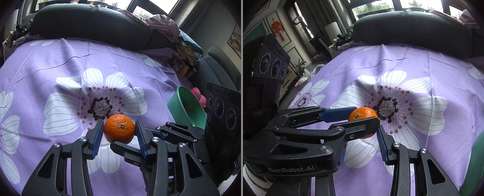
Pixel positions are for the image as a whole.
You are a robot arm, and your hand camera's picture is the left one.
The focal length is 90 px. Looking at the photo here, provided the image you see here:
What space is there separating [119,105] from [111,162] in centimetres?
12.0

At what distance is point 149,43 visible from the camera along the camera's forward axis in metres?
0.517

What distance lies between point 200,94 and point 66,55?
0.795 m

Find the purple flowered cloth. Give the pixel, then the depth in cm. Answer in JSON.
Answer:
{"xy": [60, 63], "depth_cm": 21.8}

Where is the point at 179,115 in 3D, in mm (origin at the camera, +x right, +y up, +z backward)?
(156, -44, -207)

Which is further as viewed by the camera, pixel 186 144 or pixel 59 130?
pixel 59 130

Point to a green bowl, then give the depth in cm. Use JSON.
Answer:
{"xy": [186, 108], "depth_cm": 30.6}

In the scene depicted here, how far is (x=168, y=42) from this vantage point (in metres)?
0.525

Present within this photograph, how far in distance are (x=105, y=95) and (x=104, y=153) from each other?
0.115 metres

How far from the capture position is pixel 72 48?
263 millimetres

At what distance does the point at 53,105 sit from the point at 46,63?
0.558ft

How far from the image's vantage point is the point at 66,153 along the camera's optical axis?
2.38 inches

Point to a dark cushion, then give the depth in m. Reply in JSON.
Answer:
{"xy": [90, 22], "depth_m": 0.330}

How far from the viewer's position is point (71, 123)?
0.141m

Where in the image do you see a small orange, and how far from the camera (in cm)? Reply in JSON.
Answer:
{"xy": [119, 128], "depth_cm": 10.2}

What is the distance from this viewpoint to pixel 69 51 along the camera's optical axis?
0.243 meters

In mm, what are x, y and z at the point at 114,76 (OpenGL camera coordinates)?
(-18, 60, -247)

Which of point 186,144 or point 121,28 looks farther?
point 121,28

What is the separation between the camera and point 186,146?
60mm

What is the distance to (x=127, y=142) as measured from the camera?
4.14 inches

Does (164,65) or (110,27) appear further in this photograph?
(164,65)
